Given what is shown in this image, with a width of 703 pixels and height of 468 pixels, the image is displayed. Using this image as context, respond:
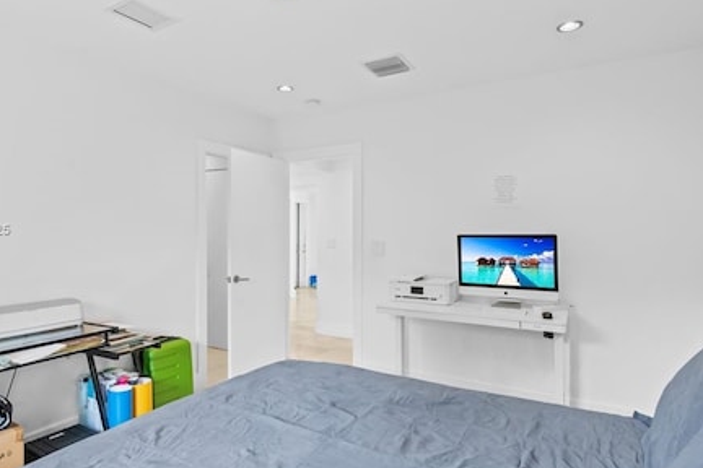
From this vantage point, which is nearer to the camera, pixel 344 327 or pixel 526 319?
pixel 526 319

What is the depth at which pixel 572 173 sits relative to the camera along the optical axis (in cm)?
335

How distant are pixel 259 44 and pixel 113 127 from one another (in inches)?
47.4

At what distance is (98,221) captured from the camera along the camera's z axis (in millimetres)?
2926

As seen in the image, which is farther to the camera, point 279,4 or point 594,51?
point 594,51

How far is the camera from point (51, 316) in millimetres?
2398

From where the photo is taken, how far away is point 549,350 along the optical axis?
11.2 feet

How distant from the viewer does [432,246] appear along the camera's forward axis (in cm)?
381

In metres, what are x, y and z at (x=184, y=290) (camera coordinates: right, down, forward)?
(-1.35, 0.45, 3.52)

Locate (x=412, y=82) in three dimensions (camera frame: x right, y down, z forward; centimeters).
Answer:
(46, -118, 352)

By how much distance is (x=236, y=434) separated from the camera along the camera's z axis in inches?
58.3

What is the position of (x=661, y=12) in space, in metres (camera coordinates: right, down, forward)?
(1.64, -1.18, 2.50)

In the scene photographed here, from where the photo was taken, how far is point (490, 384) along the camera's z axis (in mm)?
3620

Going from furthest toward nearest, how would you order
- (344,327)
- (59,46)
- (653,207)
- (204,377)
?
(344,327) > (204,377) > (653,207) > (59,46)

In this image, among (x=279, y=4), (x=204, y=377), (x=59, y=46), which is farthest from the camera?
(x=204, y=377)

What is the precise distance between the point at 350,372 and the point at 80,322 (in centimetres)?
166

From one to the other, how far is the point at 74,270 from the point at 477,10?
2.86 metres

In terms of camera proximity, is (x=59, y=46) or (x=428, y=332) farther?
(x=428, y=332)

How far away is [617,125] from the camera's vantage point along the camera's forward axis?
321 centimetres

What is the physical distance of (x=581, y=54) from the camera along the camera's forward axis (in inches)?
120

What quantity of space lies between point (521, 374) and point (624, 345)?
72cm

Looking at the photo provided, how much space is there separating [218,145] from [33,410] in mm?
2349

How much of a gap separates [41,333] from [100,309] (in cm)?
59
